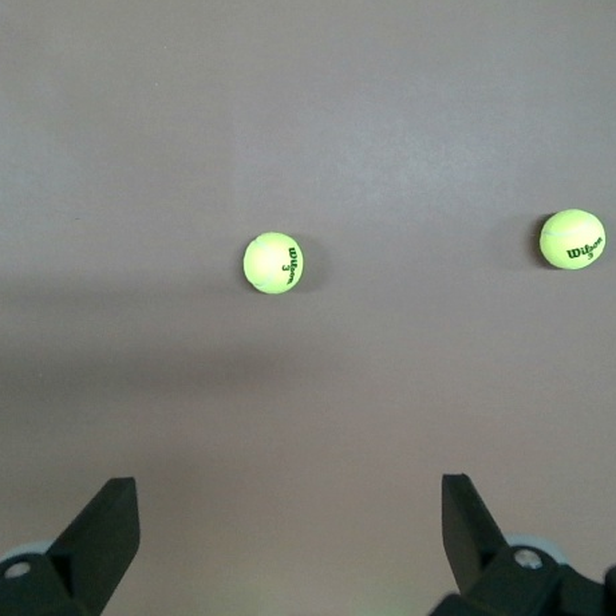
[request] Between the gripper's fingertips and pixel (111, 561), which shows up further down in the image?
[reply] In the image, pixel (111, 561) appears further down.
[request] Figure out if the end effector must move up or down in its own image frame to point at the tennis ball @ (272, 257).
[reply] Seen from the hand camera, aiming at the tennis ball @ (272, 257) calls for a shift up.
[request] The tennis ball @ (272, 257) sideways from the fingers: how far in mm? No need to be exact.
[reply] Taken left-right from the claw, the tennis ball @ (272, 257) is located 41 mm to the left.
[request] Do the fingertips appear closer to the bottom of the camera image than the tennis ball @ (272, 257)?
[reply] Yes.
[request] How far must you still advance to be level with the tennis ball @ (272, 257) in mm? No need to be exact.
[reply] The remaining forward travel before the fingers are even with the tennis ball @ (272, 257) is 403 mm.
